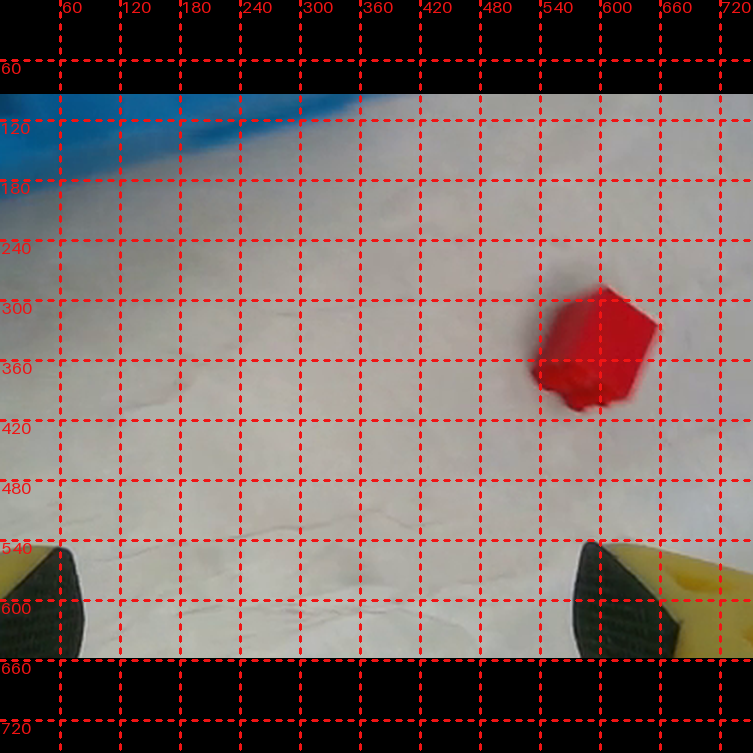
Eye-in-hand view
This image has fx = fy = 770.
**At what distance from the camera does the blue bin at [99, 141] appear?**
24.8 cm

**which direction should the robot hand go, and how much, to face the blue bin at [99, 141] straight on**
7.2 cm to the left, then 1.0 cm up

